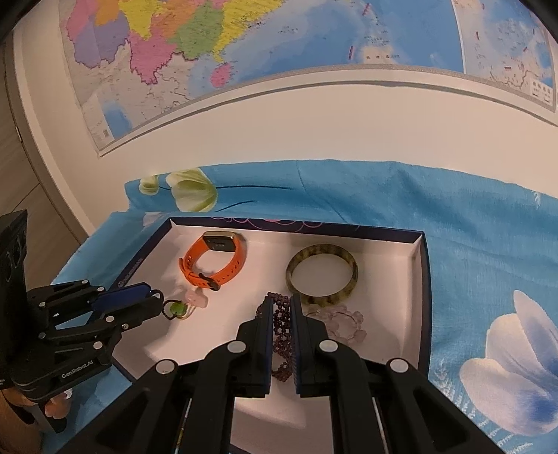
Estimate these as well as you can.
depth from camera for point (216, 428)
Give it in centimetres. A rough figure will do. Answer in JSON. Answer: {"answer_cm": 4}
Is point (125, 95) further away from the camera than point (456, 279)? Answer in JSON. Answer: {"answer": true}
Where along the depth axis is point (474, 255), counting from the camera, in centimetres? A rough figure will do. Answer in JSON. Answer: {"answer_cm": 16}
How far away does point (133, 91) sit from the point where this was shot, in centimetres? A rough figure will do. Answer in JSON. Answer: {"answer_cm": 30}
